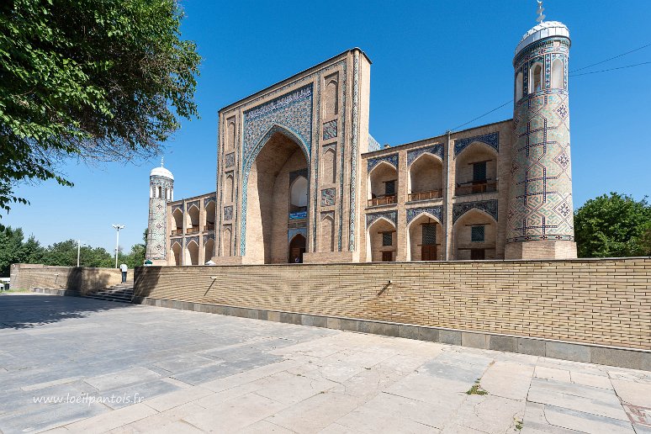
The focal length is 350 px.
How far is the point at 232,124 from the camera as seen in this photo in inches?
850

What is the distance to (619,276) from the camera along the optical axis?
218 inches

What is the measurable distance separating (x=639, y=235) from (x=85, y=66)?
2537cm

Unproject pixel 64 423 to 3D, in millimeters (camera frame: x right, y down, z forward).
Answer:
(-2415, 1909, 3207)

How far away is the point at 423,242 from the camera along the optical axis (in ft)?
50.7

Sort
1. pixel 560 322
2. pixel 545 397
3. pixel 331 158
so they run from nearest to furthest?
1. pixel 545 397
2. pixel 560 322
3. pixel 331 158

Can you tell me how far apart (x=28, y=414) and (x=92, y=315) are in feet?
28.5

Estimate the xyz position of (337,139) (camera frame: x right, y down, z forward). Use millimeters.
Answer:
(585, -3729, 16625)

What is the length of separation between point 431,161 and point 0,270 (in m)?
43.1

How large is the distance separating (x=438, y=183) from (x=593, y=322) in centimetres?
1032

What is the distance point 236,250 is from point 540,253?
15.0 m

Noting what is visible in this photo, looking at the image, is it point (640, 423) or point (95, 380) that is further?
point (95, 380)

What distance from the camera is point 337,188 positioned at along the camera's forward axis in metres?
16.5

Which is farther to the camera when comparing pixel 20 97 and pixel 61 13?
pixel 61 13

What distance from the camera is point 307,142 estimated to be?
17.8m

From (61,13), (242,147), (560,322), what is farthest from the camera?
(242,147)

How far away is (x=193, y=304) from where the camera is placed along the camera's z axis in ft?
40.2

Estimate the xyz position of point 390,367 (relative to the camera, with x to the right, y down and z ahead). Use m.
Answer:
(0.99, 2.28, 5.24)

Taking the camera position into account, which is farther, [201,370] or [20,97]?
[20,97]

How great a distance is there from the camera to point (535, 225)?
38.6 feet

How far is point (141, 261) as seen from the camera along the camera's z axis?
45.8m

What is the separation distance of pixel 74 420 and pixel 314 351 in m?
3.68

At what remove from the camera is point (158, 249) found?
2745 cm
